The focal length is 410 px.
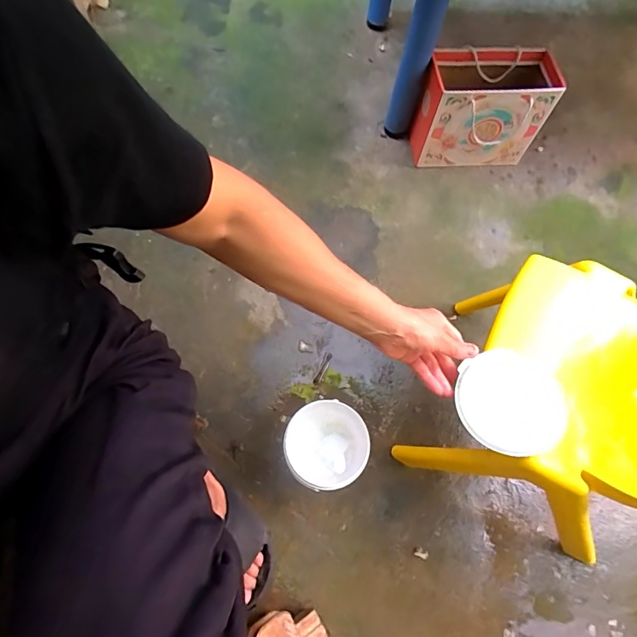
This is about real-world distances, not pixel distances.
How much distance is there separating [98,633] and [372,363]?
58.7cm

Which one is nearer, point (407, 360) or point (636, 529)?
point (407, 360)

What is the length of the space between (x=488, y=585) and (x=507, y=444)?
1.109 ft

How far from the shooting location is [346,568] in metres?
0.66

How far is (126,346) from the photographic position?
44.5cm

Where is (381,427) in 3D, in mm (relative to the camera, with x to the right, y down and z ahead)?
(112, 195, 734)

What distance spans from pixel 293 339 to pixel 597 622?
0.66 m

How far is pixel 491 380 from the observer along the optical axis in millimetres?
502

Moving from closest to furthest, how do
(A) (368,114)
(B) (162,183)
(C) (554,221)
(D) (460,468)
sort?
(B) (162,183)
(D) (460,468)
(C) (554,221)
(A) (368,114)

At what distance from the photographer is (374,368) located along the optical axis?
76.7cm

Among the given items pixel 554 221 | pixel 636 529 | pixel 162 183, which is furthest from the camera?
pixel 554 221

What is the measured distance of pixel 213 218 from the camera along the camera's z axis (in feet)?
1.19

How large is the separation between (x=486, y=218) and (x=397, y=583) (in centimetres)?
74.8

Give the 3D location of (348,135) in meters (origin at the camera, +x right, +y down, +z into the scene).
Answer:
(0.074, -0.447, 1.011)

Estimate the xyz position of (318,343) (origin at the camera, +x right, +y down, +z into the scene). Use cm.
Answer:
(0.1, 4.8, 78.4)

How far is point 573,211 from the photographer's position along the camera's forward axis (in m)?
0.94

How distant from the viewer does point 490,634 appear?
0.63m

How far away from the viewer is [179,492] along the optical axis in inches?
13.03

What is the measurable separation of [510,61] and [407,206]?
1.162ft

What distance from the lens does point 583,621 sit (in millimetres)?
639

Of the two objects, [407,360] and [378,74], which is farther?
[378,74]

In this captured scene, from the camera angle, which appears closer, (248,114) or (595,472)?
(595,472)

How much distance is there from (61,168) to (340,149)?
874 mm
